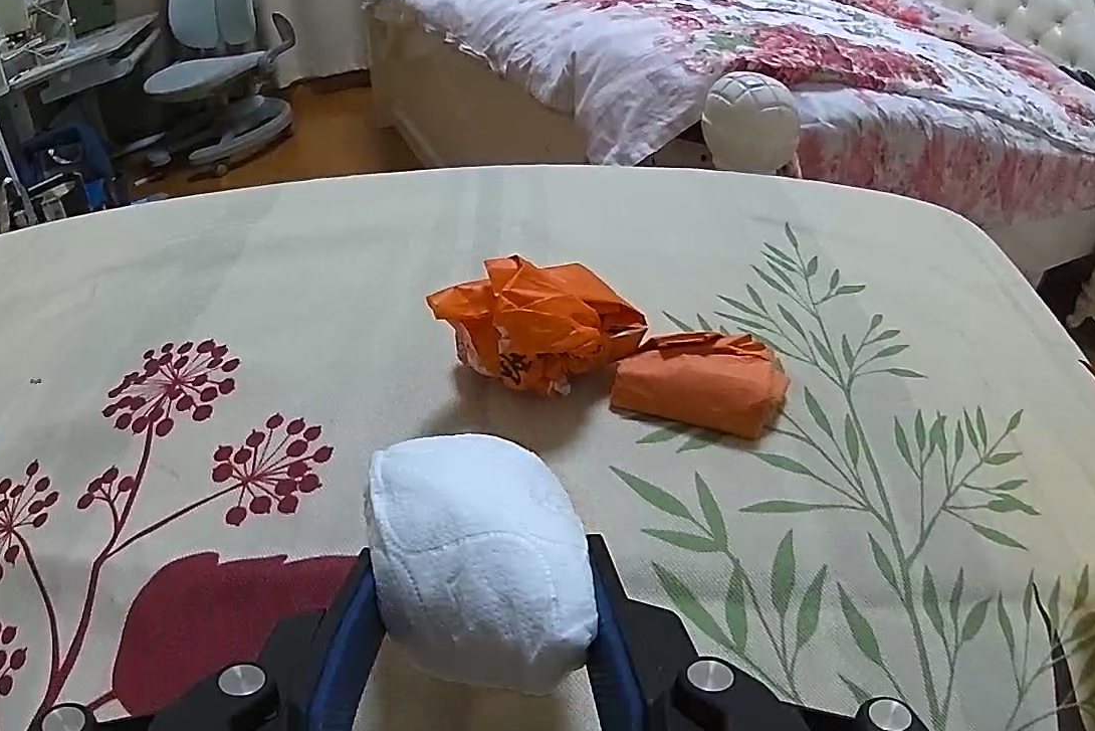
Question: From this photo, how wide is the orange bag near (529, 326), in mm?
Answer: approx. 52 mm

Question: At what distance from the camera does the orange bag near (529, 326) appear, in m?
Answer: approx. 0.172 m

